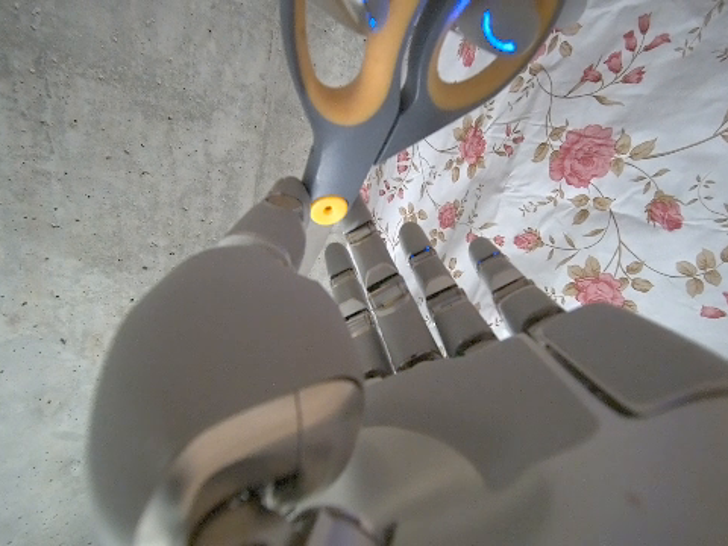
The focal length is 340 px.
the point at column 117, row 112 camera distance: 61 cm
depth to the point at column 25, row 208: 57 cm
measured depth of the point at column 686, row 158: 40 cm
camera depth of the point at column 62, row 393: 71 cm
